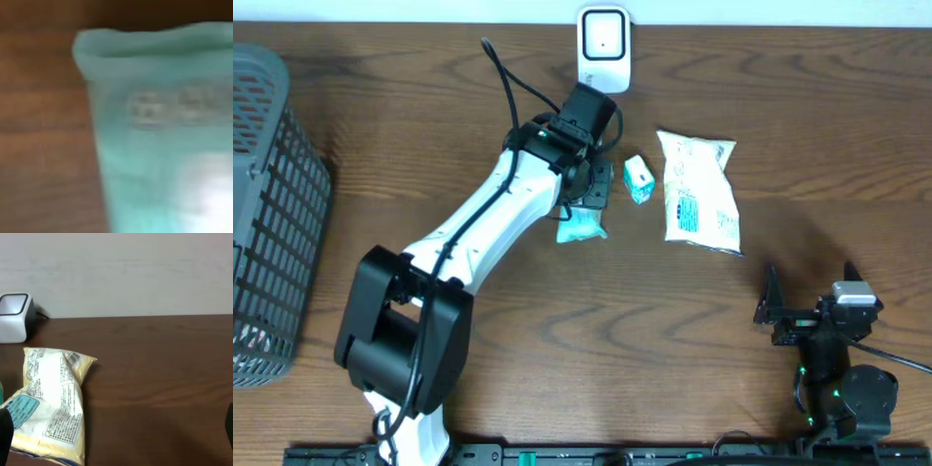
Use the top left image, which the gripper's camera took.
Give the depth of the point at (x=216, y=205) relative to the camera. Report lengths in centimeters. 16.7
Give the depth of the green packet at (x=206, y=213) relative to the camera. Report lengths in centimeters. 16.7
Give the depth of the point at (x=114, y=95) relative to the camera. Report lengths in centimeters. 17.5
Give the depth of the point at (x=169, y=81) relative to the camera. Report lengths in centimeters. 16.9
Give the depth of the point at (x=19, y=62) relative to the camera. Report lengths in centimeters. 18.0
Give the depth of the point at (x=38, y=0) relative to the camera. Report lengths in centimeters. 17.8
